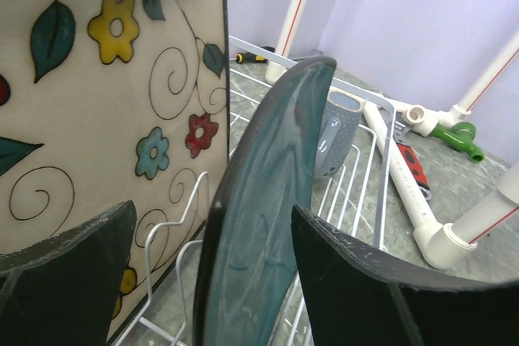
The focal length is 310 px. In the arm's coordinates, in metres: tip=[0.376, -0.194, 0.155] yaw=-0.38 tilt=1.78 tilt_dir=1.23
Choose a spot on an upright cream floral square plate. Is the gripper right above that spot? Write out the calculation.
Upright cream floral square plate: pixel (64, 130)
Going straight down, the gripper lands at: (182, 335)
Gap right in the image ~ -0.073 m
Gap up in the image ~ 0.017 m
Image right, in the arm's axes = (cos(yaw), sin(yaw)) = (cos(-0.38), sin(-0.38)) = (0.929, -0.371)
Image up, in the arm's axes = (-sin(yaw), cos(yaw)) = (0.371, 0.929)
Move = gap right * image right + gap up * image up = -0.073 * (0.929, -0.371) + 0.017 * (0.371, 0.929) = (-0.062, 0.043) m
Goal = tip + move = (0.376, -0.194) + (-0.062, 0.043) = (0.314, -0.151) m
Length of the move = sqrt((-0.062)**2 + 0.043**2) = 0.075 m
Lined up (within 0.02 m)? 0.075 >= 0.02, so no
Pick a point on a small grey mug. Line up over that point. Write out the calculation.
Small grey mug: pixel (338, 133)
Going straight down, the gripper lands at: (182, 335)
Gap right in the image ~ 0.138 m
Gap up in the image ~ 0.183 m
Image right, in the arm's axes = (cos(yaw), sin(yaw)) = (cos(-0.38), sin(-0.38)) = (0.929, -0.371)
Image up, in the arm's axes = (-sin(yaw), cos(yaw)) = (0.371, 0.929)
Move = gap right * image right + gap up * image up = 0.138 * (0.929, -0.371) + 0.183 * (0.371, 0.929) = (0.196, 0.119) m
Goal = tip + move = (0.376, -0.194) + (0.196, 0.119) = (0.572, -0.075) m
Length of the move = sqrt(0.196**2 + 0.119**2) = 0.229 m
Lined up already (within 0.02 m)? 0.229 >= 0.02, so no
